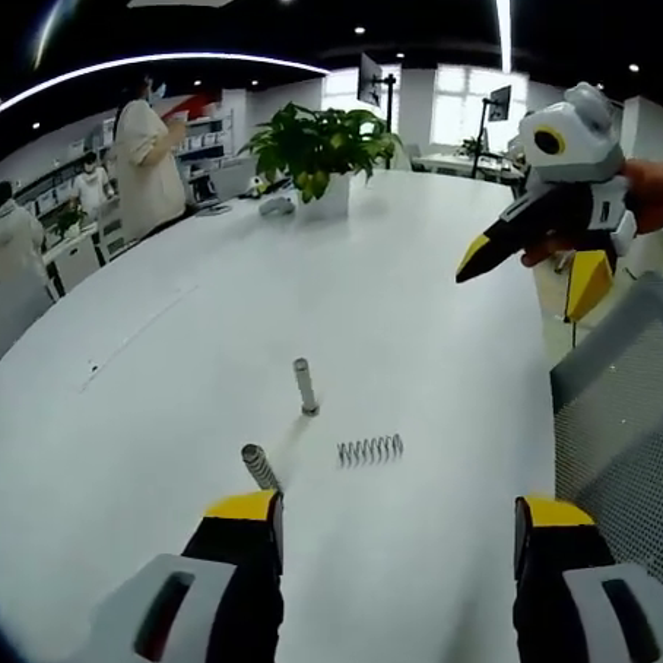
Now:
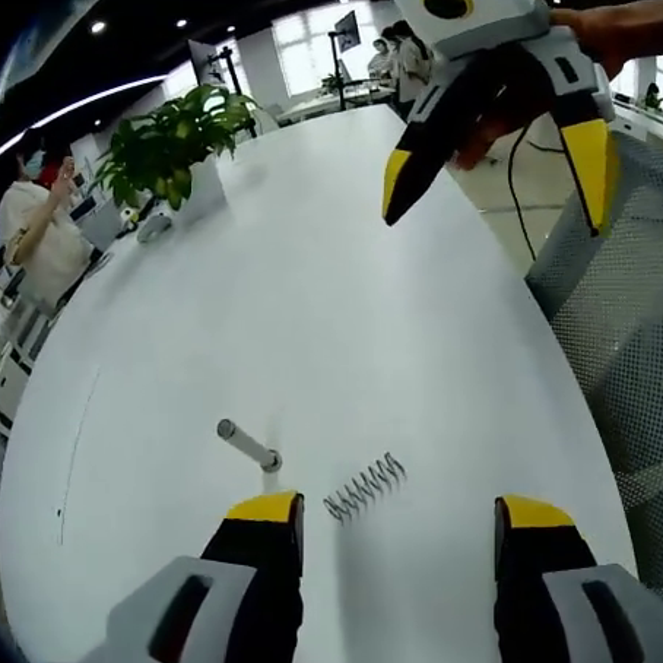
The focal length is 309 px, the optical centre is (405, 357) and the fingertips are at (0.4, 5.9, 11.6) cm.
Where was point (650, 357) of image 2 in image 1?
[634, 471]
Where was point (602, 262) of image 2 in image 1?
[610, 376]
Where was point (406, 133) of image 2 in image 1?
[494, 225]
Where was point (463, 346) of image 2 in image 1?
[482, 397]
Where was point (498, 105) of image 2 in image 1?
[567, 227]
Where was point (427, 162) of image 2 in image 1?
[498, 251]
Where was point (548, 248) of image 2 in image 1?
[575, 354]
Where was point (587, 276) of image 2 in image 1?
[597, 385]
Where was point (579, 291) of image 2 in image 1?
[588, 396]
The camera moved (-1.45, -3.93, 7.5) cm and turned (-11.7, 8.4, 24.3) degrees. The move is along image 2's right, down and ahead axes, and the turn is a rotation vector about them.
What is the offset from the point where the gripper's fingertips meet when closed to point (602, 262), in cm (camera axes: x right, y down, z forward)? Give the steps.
Match in image 1: (610, 376)
Lens distortion: large, but it has little effect on this depth
Without the rotation = (610, 376) rotated by (11.7, -8.4, -24.3) degrees = (534, 242)
Parallax in x = 534 - 602 = -68 px
Pixels from centre = 534 - 405 = 129 px
Depth = (focal length · move right - pixels from centre · move ahead) / parallax = (309 · (-1.45) - 129 · 7.5) / (-68) = (-448.05 - 967.5) / (-68) = -1415.55 / (-68) = 20.8 cm
Right of the camera ≈ 16.2 cm
Down from the camera ≈ -7.9 cm
From the fingertips = (right, down, depth) - fingertips = (16.2, -7.9, 20.8) - (0.4, 5.9, 11.6) = (15.8, -13.8, 9.2) cm
Between the fingers? no
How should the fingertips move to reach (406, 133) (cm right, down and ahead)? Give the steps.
Match in image 1: (494, 225)
Lens distortion: too large to triangulate
Depth ≈ 15.7 cm
Right of the camera ≈ 0.1 cm
Down from the camera ≈ -14.1 cm
From the fingertips = (right, down, depth) - fingertips = (0.1, -14.1, 15.7) - (0.4, 5.9, 11.6) = (-0.3, -20.0, 4.1) cm
Between the fingers? no
